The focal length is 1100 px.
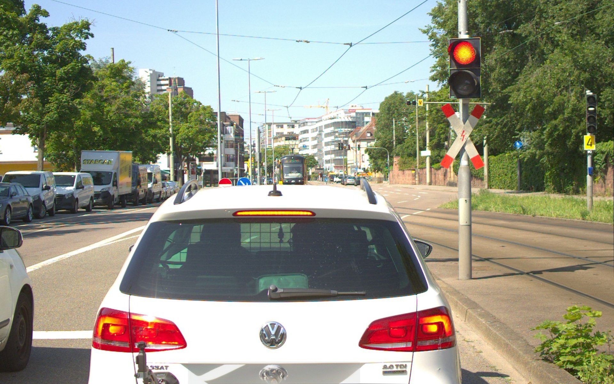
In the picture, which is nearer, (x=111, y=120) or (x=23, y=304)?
(x=23, y=304)

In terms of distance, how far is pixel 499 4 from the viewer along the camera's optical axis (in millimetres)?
56199

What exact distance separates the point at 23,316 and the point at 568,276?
26.7 feet

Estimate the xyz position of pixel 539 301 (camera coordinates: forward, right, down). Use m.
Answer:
(11.55, 2.47, 1.19)

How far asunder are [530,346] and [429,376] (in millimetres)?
4099

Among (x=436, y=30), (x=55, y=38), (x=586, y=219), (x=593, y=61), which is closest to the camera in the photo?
(x=586, y=219)

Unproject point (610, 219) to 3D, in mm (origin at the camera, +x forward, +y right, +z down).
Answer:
(27636, 7699, 781)

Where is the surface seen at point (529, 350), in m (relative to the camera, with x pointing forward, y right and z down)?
(8.49, 1.74, 1.25)

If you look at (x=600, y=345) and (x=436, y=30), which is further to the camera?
(x=436, y=30)

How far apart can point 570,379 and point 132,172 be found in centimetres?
5419

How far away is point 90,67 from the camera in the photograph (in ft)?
183

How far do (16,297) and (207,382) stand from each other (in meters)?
4.13

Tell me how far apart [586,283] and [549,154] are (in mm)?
44092

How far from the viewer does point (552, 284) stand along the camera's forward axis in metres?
13.4

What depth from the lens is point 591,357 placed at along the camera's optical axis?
25.2 ft

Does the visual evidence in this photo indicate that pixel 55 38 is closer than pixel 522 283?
No

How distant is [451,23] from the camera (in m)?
59.0

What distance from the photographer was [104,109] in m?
64.0

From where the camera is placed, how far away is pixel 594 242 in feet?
68.2

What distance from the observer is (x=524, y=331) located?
9.52 meters

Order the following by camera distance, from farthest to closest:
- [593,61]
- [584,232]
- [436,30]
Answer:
[436,30], [593,61], [584,232]

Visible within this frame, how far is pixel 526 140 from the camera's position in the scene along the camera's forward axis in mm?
68526

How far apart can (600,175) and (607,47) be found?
256 inches
